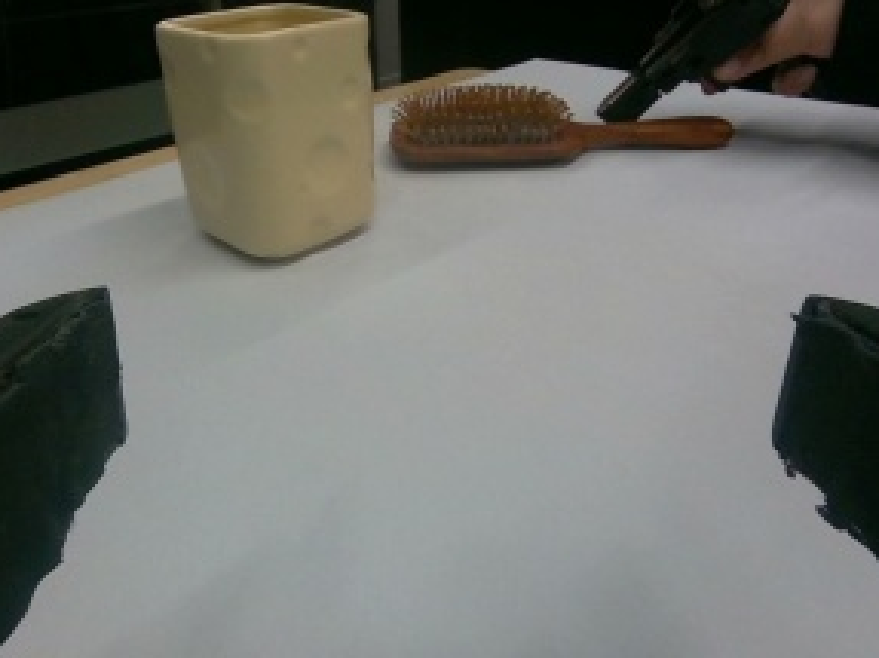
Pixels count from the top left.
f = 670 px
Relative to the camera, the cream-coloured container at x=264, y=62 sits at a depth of 28.4 cm.
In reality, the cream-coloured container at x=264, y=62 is 9.6 cm wide.
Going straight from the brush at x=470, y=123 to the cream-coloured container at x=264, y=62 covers 18.3 cm.
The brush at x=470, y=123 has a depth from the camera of 43.3 cm.
